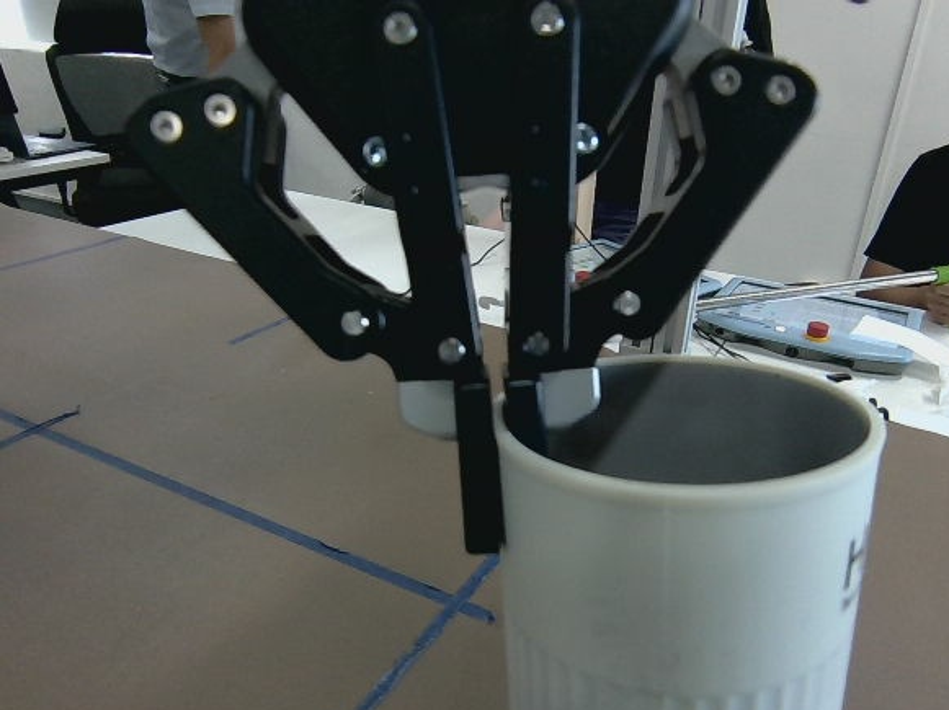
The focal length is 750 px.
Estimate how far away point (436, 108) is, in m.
0.13
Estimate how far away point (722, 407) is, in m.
0.18
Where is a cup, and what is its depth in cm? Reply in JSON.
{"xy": [688, 526], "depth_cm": 12.7}
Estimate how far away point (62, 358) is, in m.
0.74
